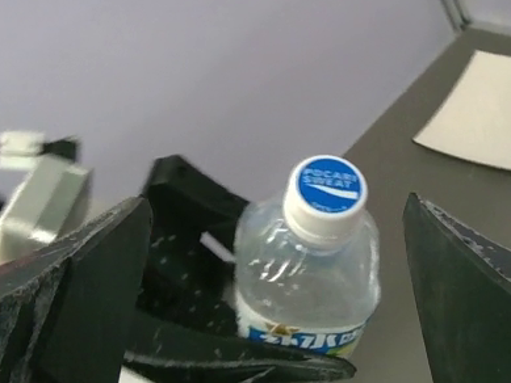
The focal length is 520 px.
Query: Tell me the sideways offset of the bottle @ (x=306, y=243) relative to the end effector. Measure in centimetres. Just the number. Count right as positive.
Result: +1.0
Query: How much further along its pointing direction must the tool tip go to reach the level of the bottle @ (x=306, y=243) in centimetres? Just the number.
Result: 1.9
